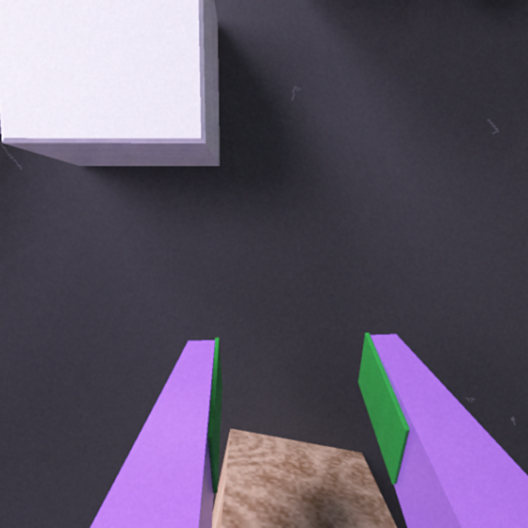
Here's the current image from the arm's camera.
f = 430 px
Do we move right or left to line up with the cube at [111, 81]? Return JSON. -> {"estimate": "left"}
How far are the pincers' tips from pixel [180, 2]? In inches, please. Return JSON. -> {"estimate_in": 3.2}
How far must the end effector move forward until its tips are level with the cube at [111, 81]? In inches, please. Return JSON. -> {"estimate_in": 1.1}
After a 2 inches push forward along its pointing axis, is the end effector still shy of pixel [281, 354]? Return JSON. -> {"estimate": false}
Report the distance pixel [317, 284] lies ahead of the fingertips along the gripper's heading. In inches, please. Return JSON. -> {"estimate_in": 1.8}
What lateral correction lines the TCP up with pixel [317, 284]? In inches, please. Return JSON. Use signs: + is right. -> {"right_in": 0.5}
